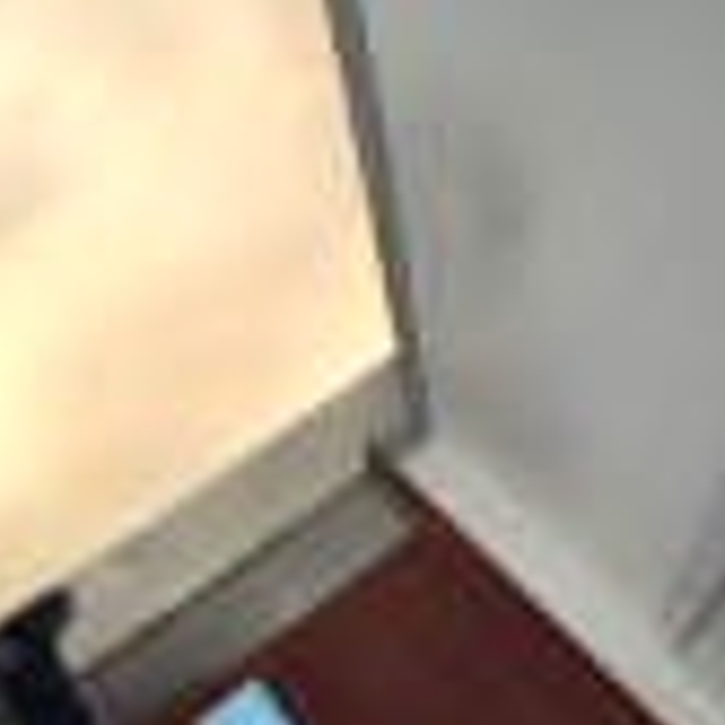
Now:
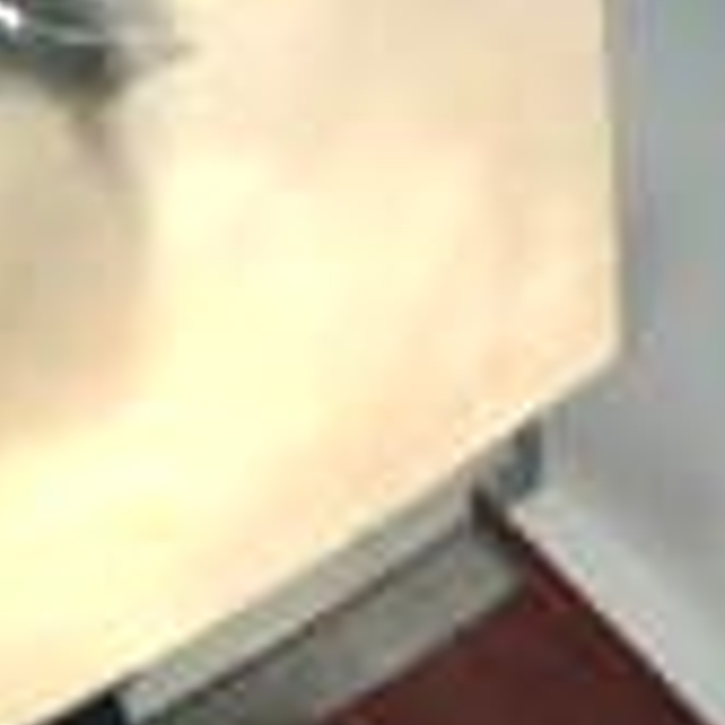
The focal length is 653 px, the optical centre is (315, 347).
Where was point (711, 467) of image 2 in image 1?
[571, 419]
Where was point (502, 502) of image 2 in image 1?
[391, 454]
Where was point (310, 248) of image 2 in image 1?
[194, 306]
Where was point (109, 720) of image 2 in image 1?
[48, 668]
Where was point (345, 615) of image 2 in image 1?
[253, 567]
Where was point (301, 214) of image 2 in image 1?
[189, 291]
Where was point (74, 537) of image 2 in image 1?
[73, 462]
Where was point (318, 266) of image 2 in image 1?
[199, 314]
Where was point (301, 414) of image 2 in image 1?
[194, 390]
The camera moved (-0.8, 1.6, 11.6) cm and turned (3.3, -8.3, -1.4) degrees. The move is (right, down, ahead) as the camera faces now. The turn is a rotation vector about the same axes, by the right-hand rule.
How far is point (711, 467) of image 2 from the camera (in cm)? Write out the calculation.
In image 1: (571, 419)
Lens distortion: too large to triangulate
Estimated depth ≈ 89.2 cm
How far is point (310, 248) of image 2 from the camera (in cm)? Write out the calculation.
In image 1: (194, 306)
Lens distortion: small
Corrected for the turn = (194, 306) rotated by (-3.3, 8.3, 1.4) degrees = (291, 342)
Shift in y = 342 - 248 = 94 px
Pixels from centre = 342 - 347 = -5 px
Depth = (focal length · move down - pixels from centre · move ahead) / shift = (653 · 1.6 - (-5) · 11.6) / 94 = (1044.8 - (-58)) / 94 = 1102.8 / 94 = 11.7 cm
